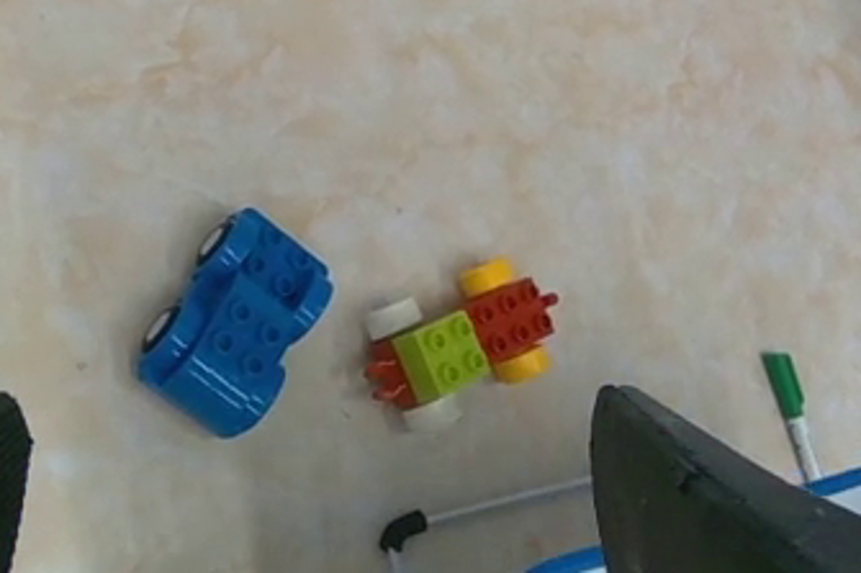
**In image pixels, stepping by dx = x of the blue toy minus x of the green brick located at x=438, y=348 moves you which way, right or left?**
left

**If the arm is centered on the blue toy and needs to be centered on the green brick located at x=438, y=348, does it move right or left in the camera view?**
right

